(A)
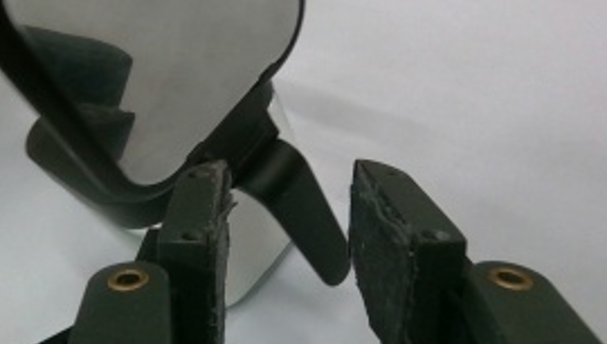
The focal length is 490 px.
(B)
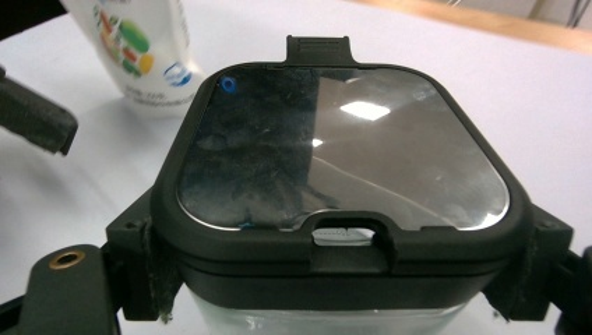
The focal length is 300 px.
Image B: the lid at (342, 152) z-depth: 7.5cm
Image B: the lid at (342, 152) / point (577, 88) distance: 24.6cm
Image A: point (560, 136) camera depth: 20.6cm
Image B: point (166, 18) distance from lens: 17.5cm
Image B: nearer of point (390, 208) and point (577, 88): point (390, 208)
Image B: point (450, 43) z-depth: 27.0cm
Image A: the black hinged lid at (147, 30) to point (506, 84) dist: 18.6cm
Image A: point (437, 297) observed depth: 7.6cm
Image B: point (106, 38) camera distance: 18.7cm
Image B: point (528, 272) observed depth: 6.5cm
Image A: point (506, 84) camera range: 23.1cm
